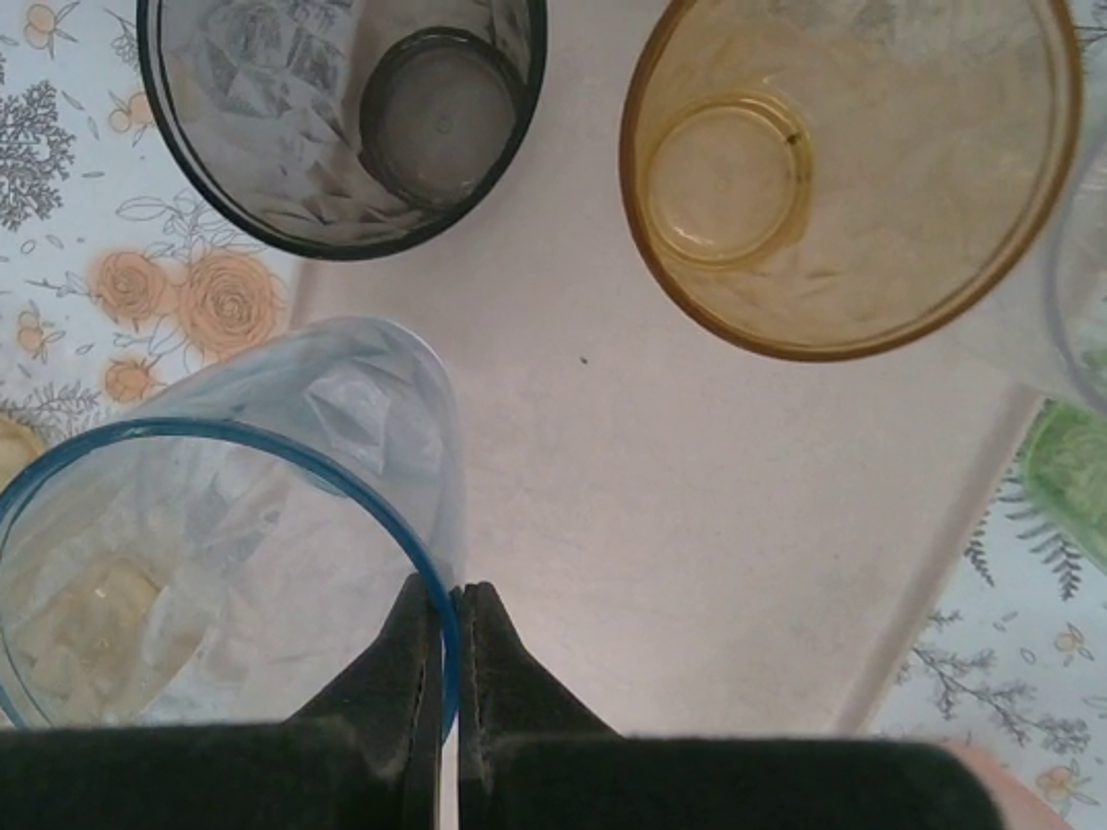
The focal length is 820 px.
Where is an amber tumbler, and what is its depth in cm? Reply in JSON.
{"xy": [856, 168], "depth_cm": 27.5}
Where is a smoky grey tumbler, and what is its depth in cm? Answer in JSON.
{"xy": [343, 114], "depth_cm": 28.8}
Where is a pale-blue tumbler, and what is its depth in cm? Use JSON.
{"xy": [217, 560], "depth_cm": 18.9}
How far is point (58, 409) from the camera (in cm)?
34.8
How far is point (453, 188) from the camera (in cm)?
29.3
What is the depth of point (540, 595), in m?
0.341
